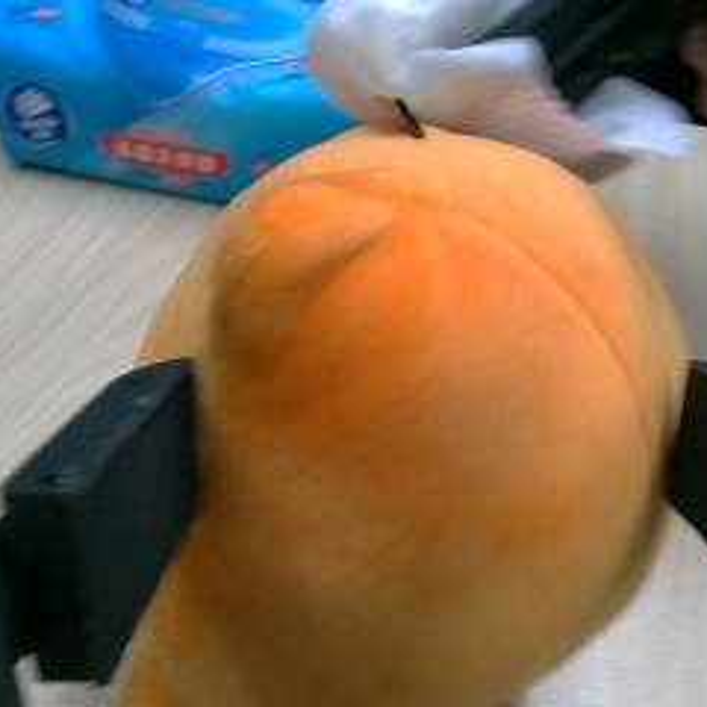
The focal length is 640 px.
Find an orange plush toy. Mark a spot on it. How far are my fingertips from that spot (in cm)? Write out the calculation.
Where the fingertips would meet: pixel (434, 396), depth ≈ 11.4 cm
Orange plush toy: pixel (416, 316), depth ≈ 8.0 cm
Forward = object depth - fingertip depth = 8.0 - 11.4 = -3.4 cm
Right of the fingertips ≈ -0.5 cm
Down from the fingertips ≈ -1.2 cm
Distance = √(forward² + right² + down²) = √((-3.4)² + (-0.5)² + (-1.2)²) = 3.6 cm
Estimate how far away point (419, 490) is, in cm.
8.4
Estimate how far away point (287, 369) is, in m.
0.084
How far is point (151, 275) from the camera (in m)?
0.261
